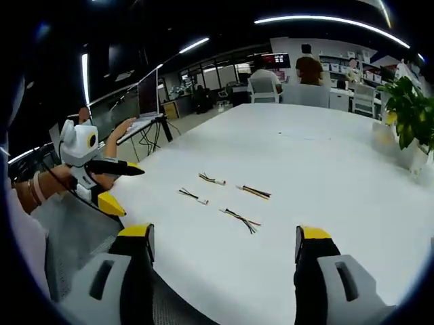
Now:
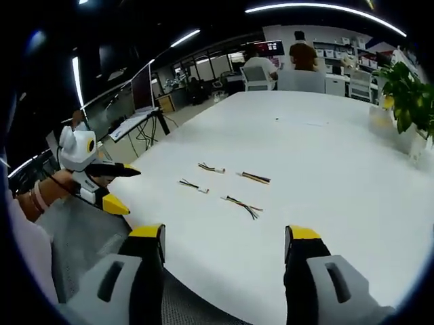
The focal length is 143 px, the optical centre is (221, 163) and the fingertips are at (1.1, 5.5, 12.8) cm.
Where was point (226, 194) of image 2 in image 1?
[225, 207]
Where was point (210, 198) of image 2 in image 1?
[209, 210]
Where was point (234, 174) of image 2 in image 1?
[234, 187]
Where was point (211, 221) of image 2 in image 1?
[208, 232]
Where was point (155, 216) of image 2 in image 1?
[148, 218]
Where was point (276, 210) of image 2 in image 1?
[275, 223]
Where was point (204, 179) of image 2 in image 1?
[204, 190]
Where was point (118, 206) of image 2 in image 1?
[114, 207]
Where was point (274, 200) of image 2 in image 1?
[273, 214]
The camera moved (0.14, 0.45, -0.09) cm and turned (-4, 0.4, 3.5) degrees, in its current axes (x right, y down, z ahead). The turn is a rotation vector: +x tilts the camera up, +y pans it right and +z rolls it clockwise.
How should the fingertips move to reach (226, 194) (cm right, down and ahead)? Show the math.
Same point in image 1: (225, 207)
Lens distortion: small
Without the rotation = (225, 207) rotated by (4, -0.4, -3.5) degrees = (226, 196)
Shift in y = 196 − 194 = 2 px, too small to triangulate
Depth by eye ≈ 29.8 cm
Right of the camera = (x − centre x) × depth ÷ focal length = (226 − 221) × 29.8 ÷ 143 = 1.0 cm
Down from the camera = (y − centre y) × depth ÷ focal length = (194 − 163) × 29.8 ÷ 143 = 6.5 cm
Offset = (right, down, depth) − fingertips = (1.0, 6.5, 29.8) − (1.1, 5.5, 12.8) = (-0.1, 1.0, 17.0) cm
Would closing now pinch that exact spot? no
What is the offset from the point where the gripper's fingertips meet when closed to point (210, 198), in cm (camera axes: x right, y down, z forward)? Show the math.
Same point in image 1: (209, 210)
Lens distortion: small
Without the rotation = (209, 210) rotated by (4, -0.4, -3.5) degrees = (211, 200)
Shift in y = 200 − 198 = 2 px, too small to triangulate
Depth by eye ≈ 29.9 cm
Right of the camera ≈ -2.4 cm
Down from the camera ≈ 7.5 cm
Offset = (right, down, depth) − fingertips = (-2.4, 7.5, 29.9) − (1.1, 5.5, 12.8) = (-3.5, 2.0, 17.1) cm
Would closing now pinch that exact spot? no
